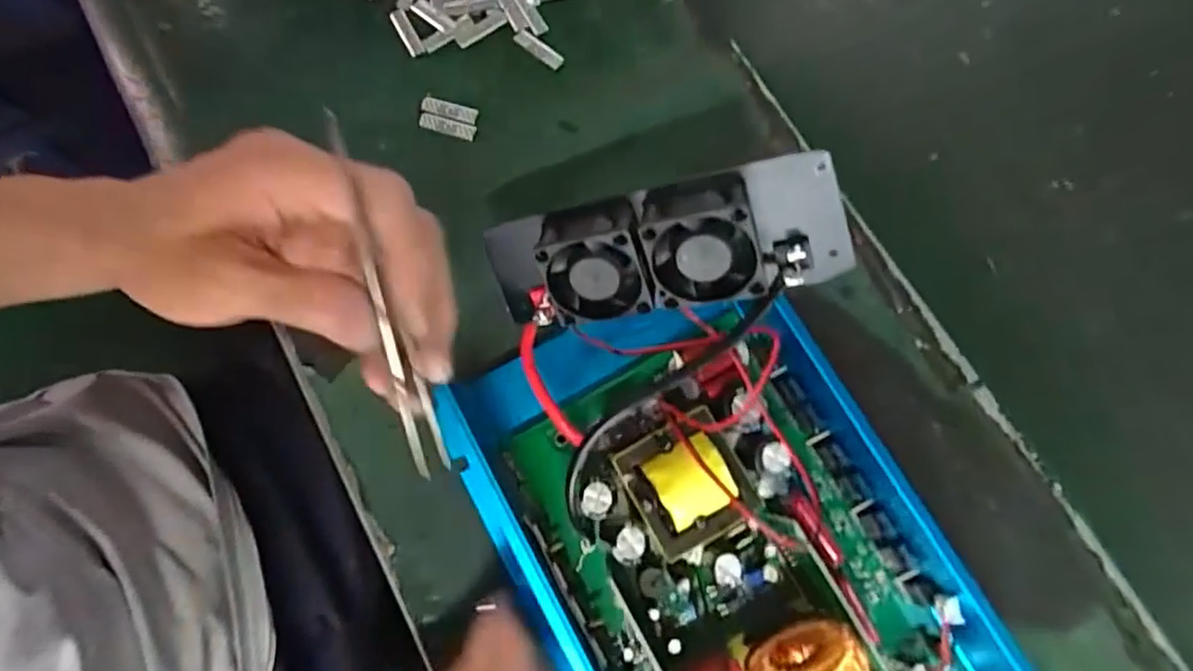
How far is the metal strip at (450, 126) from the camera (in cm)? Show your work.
Endpoints: (418, 120), (476, 135)
Real size ≈ 3.1 cm
Size in pixels = sqrt((476 - 418)^2 + (135 - 120)^2) = 60 px
Focal length ≈ 640 px
Depth = focal length * real size / size in pixels = 640 * 3.1 / 60 = 33.1 cm
